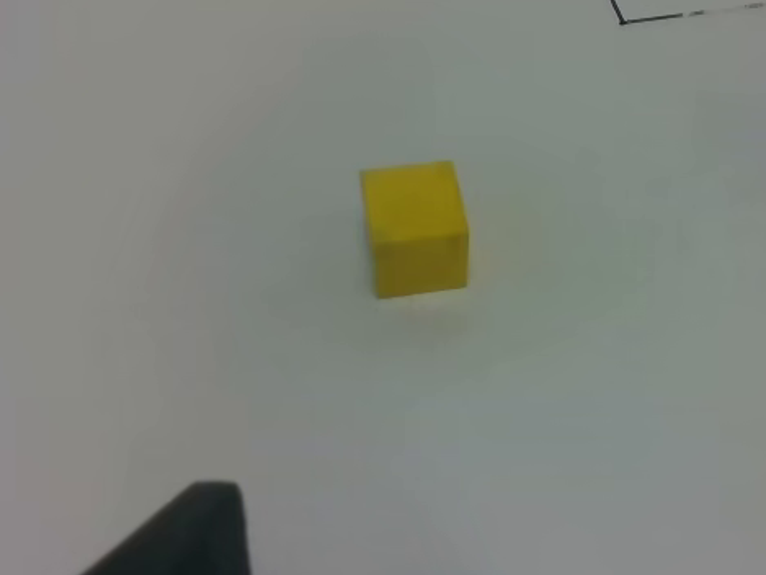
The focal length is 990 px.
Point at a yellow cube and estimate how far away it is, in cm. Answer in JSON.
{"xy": [414, 201], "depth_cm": 40.8}
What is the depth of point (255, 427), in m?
0.392
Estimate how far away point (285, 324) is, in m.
0.422
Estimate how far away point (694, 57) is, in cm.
53.2
